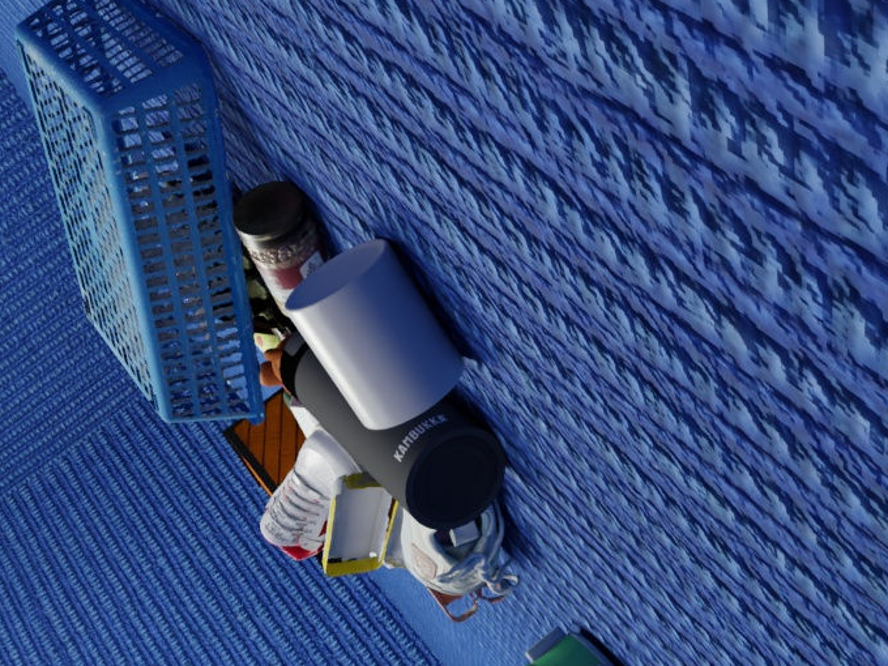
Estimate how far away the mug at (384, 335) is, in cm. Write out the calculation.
Edges: (327, 261), (427, 411)
Physical size parallel to the image plane ≈ 11.9 cm
Size in pixels = √((427 − 327)² + (411 − 261)²) = 180 px
Focal length ≈ 1200 px
Distance from the camera = focal length × physical size ÷ size in pixels = 1200 × 11.9 ÷ 180 = 79.3 cm
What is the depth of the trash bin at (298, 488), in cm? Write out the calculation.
Edges: (225, 430), (326, 539)
Physical size parallel to the image plane ≈ 18.2 cm
Size in pixels = √((326 − 225)² + (539 − 430)²) = 149 px
Distance from the camera = focal length × physical size ÷ size in pixels = 1200 × 18.2 ÷ 149 = 146.6 cm
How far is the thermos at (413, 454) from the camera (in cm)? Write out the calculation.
Edges: (295, 333), (489, 507)
Physical size parallel to the image plane ≈ 20.8 cm
Size in pixels = √((489 − 295)² + (507 − 333)²) = 261 px
Distance from the camera = focal length × physical size ÷ size in pixels = 1200 × 20.8 ÷ 261 = 95.6 cm
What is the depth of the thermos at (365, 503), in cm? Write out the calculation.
Edges: (290, 395), (329, 576)
Physical size parallel to the image plane ≈ 20.1 cm
Size in pixels = √((329 − 290)² + (576 − 395)²) = 185 px
Distance from the camera = focal length × physical size ÷ size in pixels = 1200 × 20.1 ÷ 185 = 130.4 cm
